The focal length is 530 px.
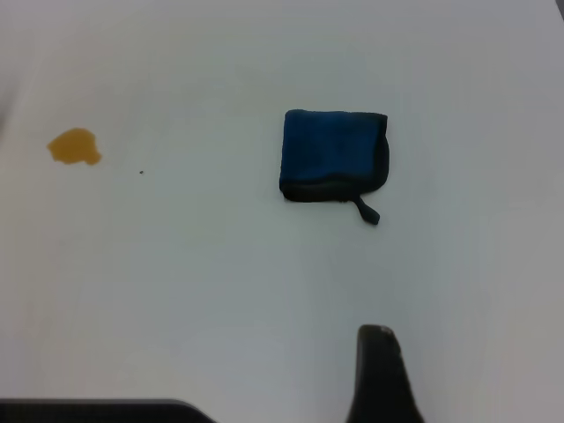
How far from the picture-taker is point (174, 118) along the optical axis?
631 mm

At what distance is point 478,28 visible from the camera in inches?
26.75

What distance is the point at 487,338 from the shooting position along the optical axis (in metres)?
0.478

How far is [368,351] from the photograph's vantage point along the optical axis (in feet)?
0.365

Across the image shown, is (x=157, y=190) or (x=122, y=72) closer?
(x=157, y=190)

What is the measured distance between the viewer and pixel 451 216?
21.39 inches

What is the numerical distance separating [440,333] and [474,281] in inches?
2.50

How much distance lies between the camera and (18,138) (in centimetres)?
62.5

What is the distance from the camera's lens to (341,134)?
0.580 meters

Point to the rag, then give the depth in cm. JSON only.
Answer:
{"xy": [334, 154], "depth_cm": 56.6}

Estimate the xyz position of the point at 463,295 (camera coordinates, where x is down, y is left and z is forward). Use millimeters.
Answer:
(74, -172, 500)

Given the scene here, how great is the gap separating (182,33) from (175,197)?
10.05 inches

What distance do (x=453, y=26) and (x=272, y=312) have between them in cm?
44.0

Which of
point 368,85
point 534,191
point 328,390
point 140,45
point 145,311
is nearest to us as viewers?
point 328,390

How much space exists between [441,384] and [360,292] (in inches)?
4.14

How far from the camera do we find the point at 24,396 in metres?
0.472

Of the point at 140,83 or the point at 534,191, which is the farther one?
the point at 140,83

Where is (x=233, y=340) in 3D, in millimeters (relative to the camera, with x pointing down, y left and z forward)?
(113, 39, 488)
